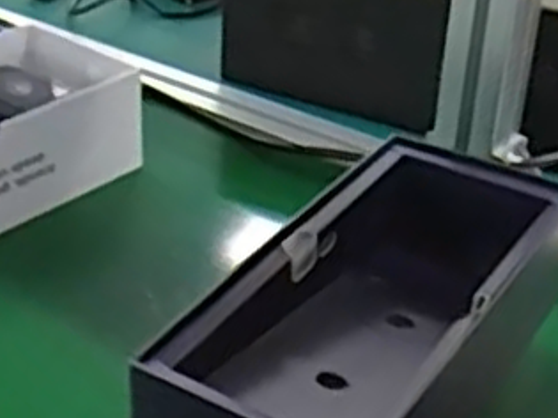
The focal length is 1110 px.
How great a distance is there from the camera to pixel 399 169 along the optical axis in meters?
0.64

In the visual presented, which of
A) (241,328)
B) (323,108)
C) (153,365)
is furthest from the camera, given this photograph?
(323,108)

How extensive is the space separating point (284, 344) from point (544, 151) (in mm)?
260

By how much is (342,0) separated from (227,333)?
0.36 metres

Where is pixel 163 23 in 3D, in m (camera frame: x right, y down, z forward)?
(-0.105, -0.169, 1.004)

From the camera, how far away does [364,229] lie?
64.1 cm

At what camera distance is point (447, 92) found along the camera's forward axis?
0.70 metres

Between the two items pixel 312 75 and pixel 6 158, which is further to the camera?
pixel 312 75

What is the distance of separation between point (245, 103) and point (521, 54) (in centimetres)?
24.9

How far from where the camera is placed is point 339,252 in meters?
0.63

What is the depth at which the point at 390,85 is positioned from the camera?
83.2cm

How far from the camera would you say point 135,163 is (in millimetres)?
760

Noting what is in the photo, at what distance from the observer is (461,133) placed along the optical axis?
70.4cm

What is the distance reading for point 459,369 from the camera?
1.622ft

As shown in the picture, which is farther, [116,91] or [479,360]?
[116,91]

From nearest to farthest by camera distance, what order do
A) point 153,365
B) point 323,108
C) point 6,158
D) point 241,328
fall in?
point 153,365
point 241,328
point 6,158
point 323,108

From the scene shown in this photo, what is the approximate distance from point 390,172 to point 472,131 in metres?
0.09

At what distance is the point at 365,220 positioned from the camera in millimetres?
640

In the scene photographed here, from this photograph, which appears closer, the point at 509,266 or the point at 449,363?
the point at 449,363

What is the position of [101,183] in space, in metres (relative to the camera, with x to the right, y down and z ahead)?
(-0.119, -0.017, 0.737)

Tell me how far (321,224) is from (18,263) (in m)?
0.20

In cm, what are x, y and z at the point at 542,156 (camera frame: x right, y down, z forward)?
(16.3, -3.3, 71.4)
